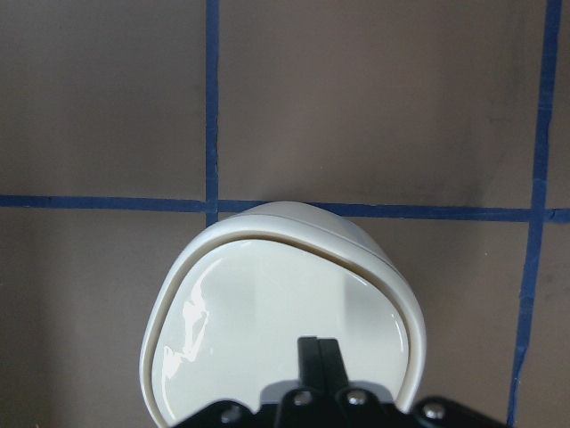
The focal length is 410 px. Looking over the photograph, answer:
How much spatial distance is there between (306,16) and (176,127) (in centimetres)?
12.7

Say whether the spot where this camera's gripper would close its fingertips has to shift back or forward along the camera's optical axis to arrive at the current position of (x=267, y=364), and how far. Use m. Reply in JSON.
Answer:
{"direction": "forward", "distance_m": 0.031}

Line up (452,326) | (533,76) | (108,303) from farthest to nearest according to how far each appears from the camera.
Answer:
(108,303) > (452,326) > (533,76)

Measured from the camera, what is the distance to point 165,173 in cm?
32.5

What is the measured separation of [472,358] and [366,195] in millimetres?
152

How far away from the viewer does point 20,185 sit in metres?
0.339

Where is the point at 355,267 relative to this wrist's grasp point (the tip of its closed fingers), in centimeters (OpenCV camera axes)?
(1.8, -3.5, 2.2)

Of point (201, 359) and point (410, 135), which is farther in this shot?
point (410, 135)

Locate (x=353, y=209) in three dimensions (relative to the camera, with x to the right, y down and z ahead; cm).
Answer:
(4.8, -0.2, 31.4)

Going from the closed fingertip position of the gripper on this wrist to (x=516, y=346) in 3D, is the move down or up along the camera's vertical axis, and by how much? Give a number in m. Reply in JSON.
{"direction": "down", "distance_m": 0.044}

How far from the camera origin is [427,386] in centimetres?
32.8

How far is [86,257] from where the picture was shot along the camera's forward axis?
0.343m

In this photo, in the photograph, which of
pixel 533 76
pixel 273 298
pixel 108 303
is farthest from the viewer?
pixel 108 303

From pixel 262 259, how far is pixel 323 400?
3.12 inches

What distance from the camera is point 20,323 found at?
0.359 meters

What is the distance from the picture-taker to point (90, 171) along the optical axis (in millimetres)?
331

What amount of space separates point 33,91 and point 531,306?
0.421 metres

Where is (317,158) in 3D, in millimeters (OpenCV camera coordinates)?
(21, -40, 312)

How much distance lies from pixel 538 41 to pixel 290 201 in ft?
0.680

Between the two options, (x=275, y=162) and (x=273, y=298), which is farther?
(x=275, y=162)

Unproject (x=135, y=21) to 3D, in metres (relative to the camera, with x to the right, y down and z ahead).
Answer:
(-0.117, -0.143, 0.310)

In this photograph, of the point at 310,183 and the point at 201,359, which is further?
the point at 310,183

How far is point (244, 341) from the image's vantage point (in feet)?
0.625

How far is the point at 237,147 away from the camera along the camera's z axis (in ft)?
1.038

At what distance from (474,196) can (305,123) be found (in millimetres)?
136

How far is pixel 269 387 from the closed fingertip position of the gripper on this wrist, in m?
0.045

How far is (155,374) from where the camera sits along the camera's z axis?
19.7 centimetres
